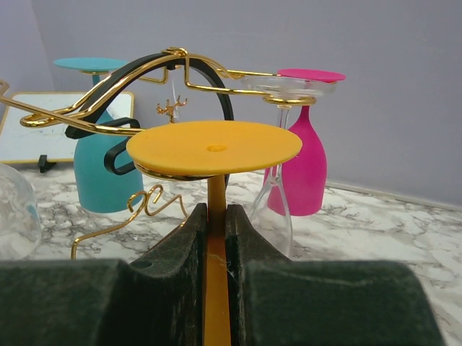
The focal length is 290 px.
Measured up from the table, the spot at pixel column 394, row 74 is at 24.6cm.
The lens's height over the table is 31.3cm.
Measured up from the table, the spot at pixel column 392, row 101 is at 19.5cm.
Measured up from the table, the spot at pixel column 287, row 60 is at 25.4cm.
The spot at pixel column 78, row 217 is 0.0cm above the table.
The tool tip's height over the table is 22.7cm.
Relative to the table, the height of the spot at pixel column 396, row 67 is 25.9cm.
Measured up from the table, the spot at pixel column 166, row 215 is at 0.0cm.
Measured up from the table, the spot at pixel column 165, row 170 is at 26.5cm.
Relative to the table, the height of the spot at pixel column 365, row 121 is 14.8cm.
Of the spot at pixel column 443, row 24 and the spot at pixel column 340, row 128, the spot at pixel column 443, row 24 is higher.
